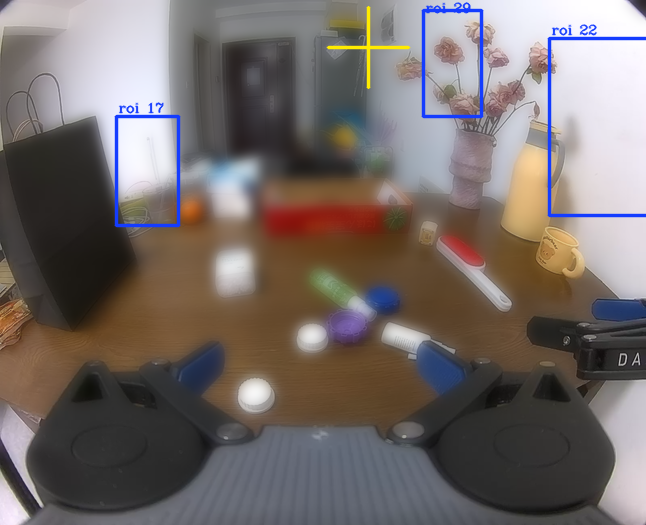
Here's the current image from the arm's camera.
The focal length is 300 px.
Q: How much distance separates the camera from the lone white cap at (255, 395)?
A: The lone white cap at (255, 395) appears at a camera distance of 30.2 cm.
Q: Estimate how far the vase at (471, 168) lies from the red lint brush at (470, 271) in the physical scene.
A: Going straight from the red lint brush at (470, 271) to the vase at (471, 168) covers 43.5 cm.
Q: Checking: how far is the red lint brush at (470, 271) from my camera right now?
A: The depth of the red lint brush at (470, 271) is 50.7 cm.
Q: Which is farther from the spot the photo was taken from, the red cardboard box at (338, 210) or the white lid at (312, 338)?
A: Comparing the white lid at (312, 338) and the red cardboard box at (338, 210), the more distant object is the red cardboard box.
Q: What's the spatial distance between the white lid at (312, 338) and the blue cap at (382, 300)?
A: Measured in 3D, the distance from the white lid at (312, 338) to the blue cap at (382, 300) is 12.8 cm.
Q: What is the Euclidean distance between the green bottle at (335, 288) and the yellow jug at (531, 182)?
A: The 3D distance between the green bottle at (335, 288) and the yellow jug at (531, 182) comes to 58.8 cm.
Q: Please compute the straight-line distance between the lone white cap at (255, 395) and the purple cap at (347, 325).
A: The 3D distance between the lone white cap at (255, 395) and the purple cap at (347, 325) comes to 16.0 cm.
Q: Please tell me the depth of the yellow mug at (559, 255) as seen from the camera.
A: The distance between the camera and the yellow mug at (559, 255) comes out to 51.3 cm.
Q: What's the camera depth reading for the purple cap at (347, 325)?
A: In this image, the depth of the purple cap at (347, 325) is roughly 40.5 cm.
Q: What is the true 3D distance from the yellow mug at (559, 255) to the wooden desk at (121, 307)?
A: The estimated distance from the wooden desk at (121, 307) to the yellow mug at (559, 255) is 88.3 cm.
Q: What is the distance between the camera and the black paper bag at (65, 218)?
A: The black paper bag at (65, 218) sits 36.2 cm from the camera.
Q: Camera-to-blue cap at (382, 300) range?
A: The camera depth at the blue cap at (382, 300) is 44.4 cm.
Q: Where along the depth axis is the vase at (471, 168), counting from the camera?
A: Along the camera's viewing axis, the vase at (471, 168) is 77.4 cm out.
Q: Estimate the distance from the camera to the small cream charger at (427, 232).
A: The estimated depth of the small cream charger at (427, 232) from the camera is 62.1 cm.
